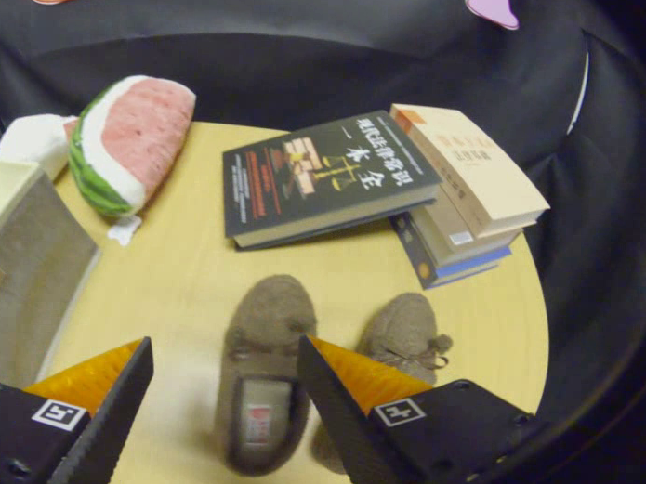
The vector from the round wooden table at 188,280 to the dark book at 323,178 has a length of eight inches.
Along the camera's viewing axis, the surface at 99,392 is three inches out.
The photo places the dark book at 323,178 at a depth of fourteen inches.
